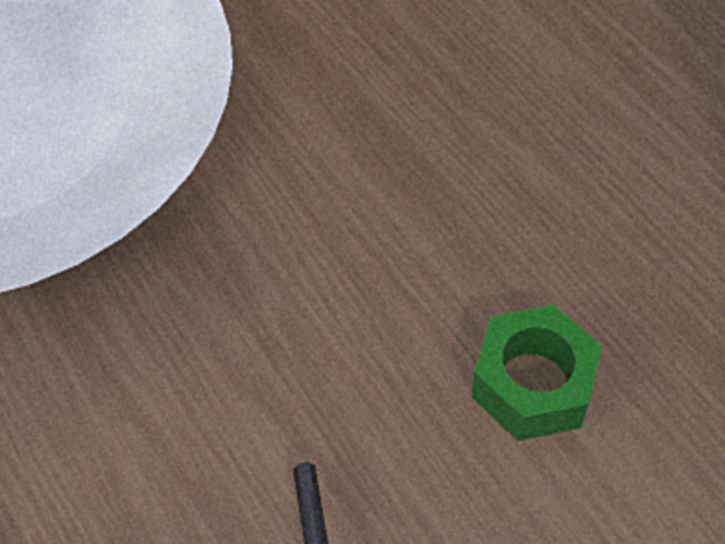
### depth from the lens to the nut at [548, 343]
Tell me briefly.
It's about 392 mm away.

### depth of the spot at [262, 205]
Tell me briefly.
It's about 438 mm away.

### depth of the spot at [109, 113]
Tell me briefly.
It's about 460 mm away.

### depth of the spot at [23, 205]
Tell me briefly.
It's about 437 mm away.

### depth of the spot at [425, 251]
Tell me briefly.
It's about 425 mm away.

